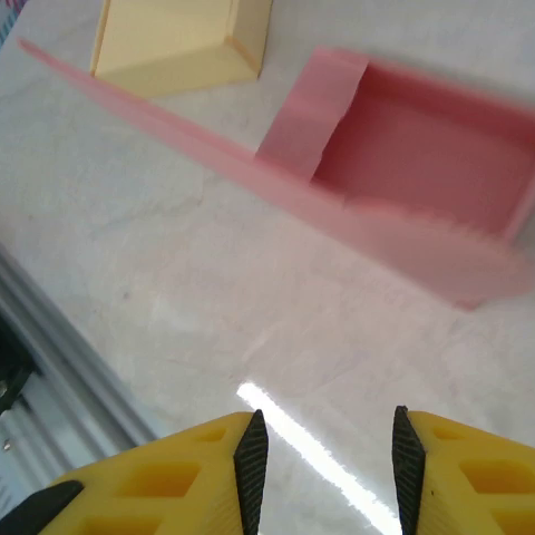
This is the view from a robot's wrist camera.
**Question:** how much left or right till im lined up with the yellow box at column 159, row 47
Answer in a sentence.
**Answer:** It's 13.1 cm left.

**Question:** How far must the jaws travel forward to reach the level of the yellow box? Tell me briefly.
**Answer:** Estimated 31.7 cm.

**Question:** How much up or down, in gripper terms, separates the jaws' aim from the yellow box? Tell me briefly.
**Answer:** Estimate: 7.8 cm up.

